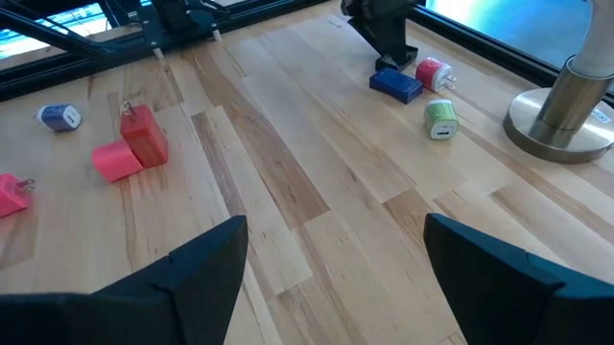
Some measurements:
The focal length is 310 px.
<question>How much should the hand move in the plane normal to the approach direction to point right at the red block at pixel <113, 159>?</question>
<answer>227 millimetres to the left, then 49 millimetres down.</answer>
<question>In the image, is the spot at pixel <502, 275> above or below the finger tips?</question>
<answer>Below.</answer>
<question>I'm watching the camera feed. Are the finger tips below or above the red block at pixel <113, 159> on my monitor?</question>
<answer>Below.</answer>
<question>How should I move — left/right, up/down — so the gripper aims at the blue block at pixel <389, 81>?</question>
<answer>85 millimetres to the right, then 23 millimetres up.</answer>
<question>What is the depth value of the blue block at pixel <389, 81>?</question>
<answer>400 millimetres.</answer>
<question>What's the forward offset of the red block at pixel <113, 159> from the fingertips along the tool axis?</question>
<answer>219 millimetres.</answer>
